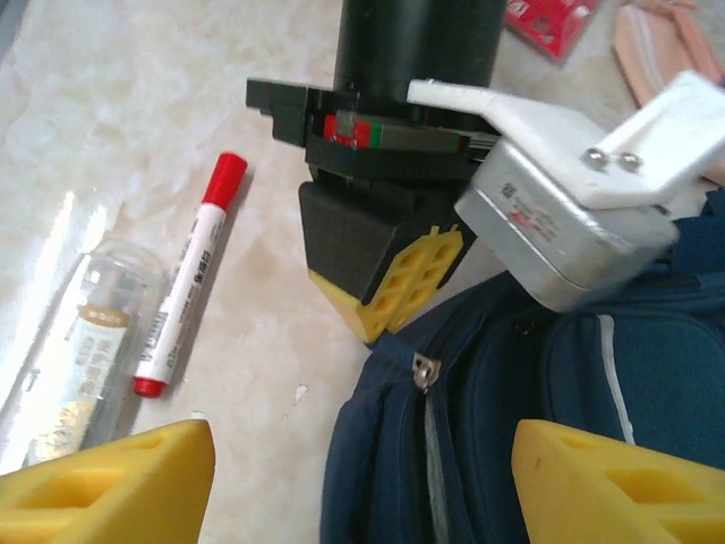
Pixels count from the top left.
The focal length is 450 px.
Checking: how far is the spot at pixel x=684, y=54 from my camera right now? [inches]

18.0

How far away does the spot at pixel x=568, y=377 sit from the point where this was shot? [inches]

9.3

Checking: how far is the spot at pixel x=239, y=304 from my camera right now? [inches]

9.9

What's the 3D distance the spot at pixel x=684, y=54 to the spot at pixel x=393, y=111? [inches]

19.4

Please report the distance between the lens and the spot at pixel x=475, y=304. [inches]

8.6

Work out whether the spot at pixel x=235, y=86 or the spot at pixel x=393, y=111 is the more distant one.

spot at pixel x=235, y=86

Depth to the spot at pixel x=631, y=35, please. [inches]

17.7

